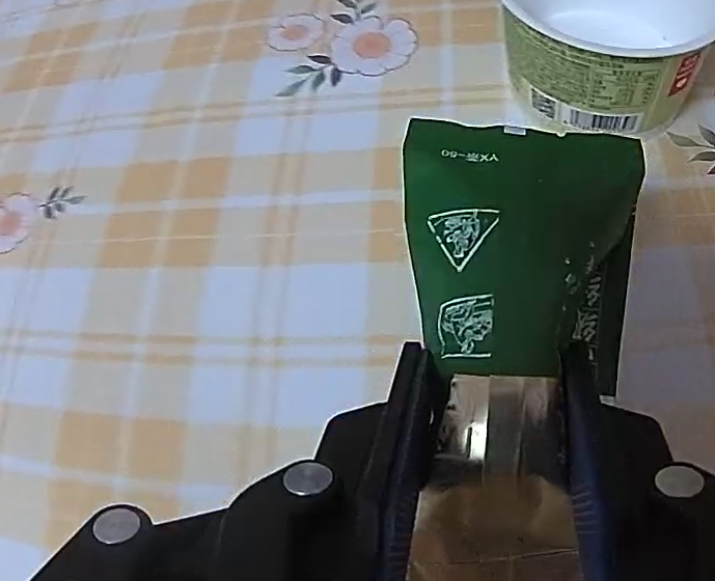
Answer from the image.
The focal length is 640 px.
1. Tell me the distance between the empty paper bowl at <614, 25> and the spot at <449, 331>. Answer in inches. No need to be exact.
7 inches
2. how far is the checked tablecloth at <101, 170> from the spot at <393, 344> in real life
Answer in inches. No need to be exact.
6 inches
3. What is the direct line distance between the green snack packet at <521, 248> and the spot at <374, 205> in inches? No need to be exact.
4 inches
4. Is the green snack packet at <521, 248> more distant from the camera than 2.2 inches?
yes
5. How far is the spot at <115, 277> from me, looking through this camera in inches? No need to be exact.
9 inches
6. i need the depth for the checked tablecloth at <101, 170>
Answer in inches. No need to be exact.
10 inches
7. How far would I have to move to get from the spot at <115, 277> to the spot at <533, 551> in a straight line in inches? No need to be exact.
7 inches
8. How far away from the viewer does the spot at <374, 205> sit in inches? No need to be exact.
9 inches
